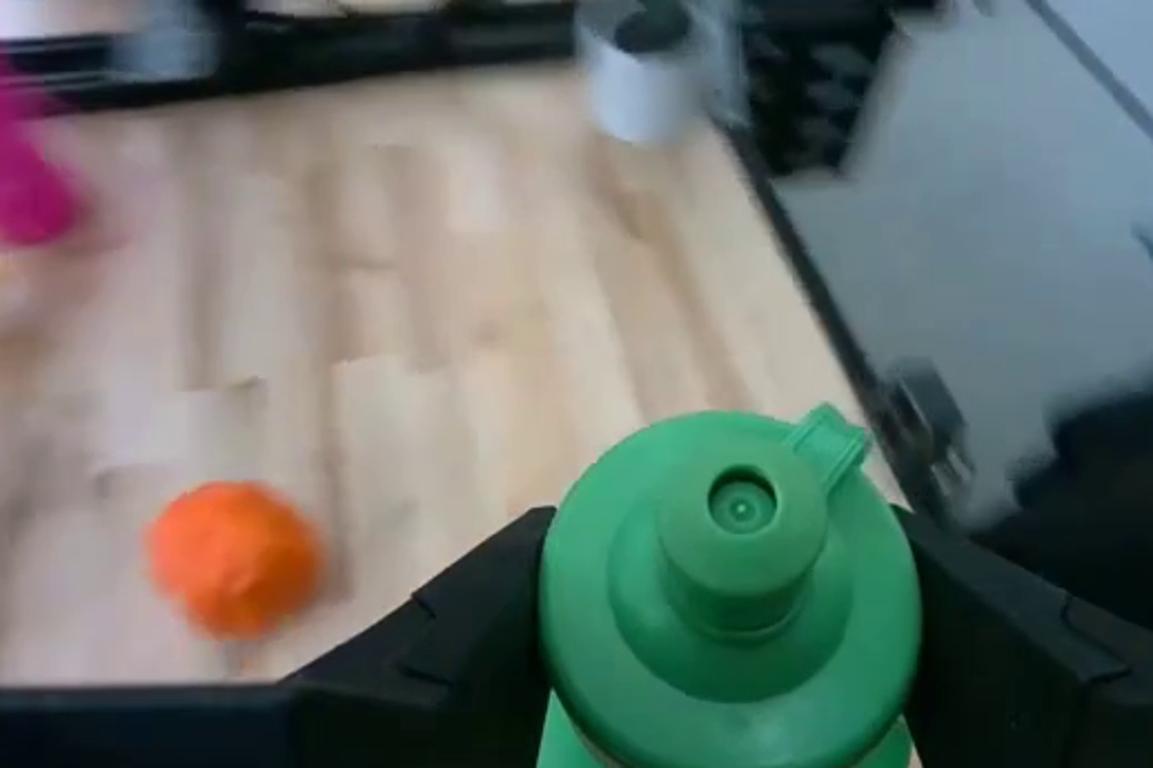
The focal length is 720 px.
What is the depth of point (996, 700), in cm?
7.3
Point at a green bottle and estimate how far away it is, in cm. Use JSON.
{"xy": [731, 613], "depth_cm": 7.2}
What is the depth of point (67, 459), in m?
0.404
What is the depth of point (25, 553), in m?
0.377
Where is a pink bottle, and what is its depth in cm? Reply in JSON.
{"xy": [10, 188], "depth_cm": 44.3}
